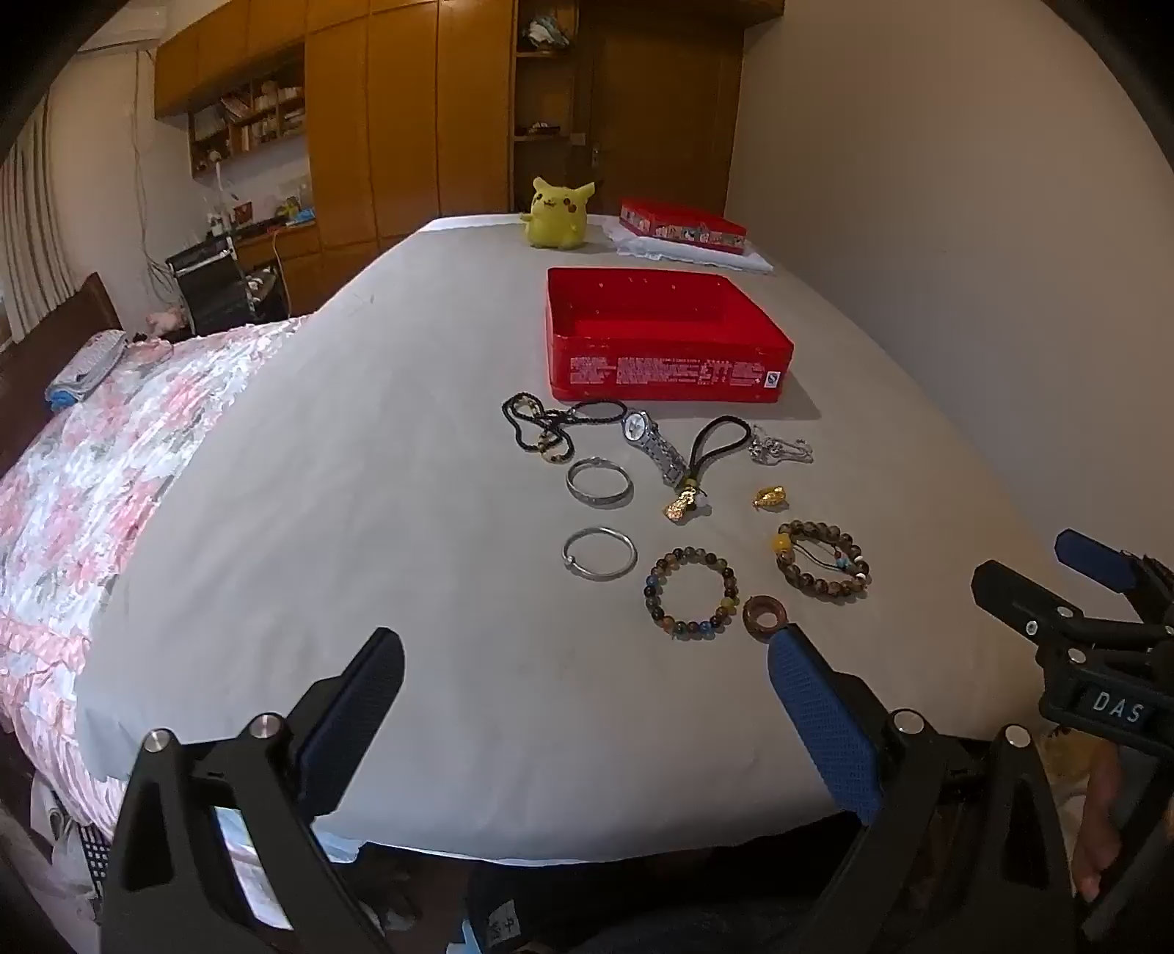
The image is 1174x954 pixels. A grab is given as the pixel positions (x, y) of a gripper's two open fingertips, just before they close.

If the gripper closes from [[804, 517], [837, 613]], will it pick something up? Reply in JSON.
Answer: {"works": true}

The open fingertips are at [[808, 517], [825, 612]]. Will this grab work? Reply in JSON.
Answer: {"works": true}

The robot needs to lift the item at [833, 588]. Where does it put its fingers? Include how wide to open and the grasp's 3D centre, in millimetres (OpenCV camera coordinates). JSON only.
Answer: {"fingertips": [[809, 517], [828, 612]], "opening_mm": 89, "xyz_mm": [171, 45, 299]}

